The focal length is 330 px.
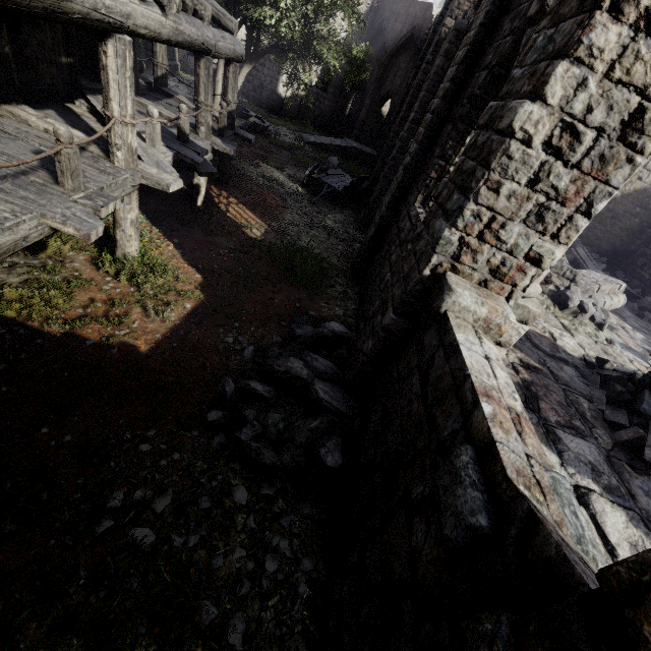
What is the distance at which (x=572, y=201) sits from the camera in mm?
3467

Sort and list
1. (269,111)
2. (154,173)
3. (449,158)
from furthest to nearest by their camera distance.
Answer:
1. (269,111)
2. (449,158)
3. (154,173)

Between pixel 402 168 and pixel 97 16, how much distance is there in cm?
663

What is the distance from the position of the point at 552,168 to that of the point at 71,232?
215 inches

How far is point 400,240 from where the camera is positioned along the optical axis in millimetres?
7242

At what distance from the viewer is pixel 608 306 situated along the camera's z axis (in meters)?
11.2

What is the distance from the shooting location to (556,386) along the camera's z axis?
5.63 metres

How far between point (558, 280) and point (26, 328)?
40.5ft

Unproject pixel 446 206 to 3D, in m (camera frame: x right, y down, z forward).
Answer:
(1.56, -1.54, 4.22)

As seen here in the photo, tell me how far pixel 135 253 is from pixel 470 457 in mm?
6823

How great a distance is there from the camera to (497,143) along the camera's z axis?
136 inches

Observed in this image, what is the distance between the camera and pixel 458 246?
389 centimetres

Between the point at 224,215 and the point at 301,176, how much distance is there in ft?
25.3

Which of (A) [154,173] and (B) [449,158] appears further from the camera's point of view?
(B) [449,158]

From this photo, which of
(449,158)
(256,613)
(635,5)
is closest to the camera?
(635,5)

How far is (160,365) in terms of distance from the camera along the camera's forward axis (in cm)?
535

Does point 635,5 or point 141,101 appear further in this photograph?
point 141,101

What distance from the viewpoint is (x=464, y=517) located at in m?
2.10

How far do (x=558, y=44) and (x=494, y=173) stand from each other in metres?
1.16

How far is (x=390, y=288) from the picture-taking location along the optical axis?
5.23 m

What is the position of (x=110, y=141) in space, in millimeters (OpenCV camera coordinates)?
(-3470, -2961, 5250)

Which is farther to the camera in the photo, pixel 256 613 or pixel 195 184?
pixel 195 184

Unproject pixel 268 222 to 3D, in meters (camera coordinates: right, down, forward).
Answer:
(-1.94, -3.48, 10.98)
